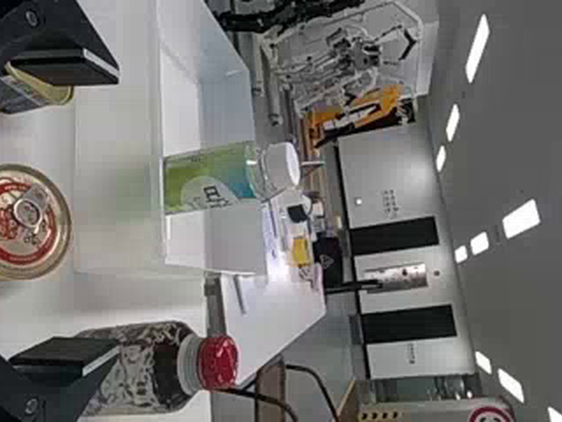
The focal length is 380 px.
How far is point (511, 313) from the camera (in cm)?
555.1
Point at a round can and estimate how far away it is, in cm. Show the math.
Pixel: (23, 220)
Endpoints: (24, 167), (24, 278)
Apparent span = 278 - 167 = 111 px
Actual span ~ 7.6 cm
Distance = focal length * actual span / apparent span = 380 * 7.6 / 111 = 26.0 cm
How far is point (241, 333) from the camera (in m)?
0.89
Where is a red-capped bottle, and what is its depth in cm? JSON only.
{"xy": [155, 364], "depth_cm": 27.0}
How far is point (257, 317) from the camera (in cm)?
100.3
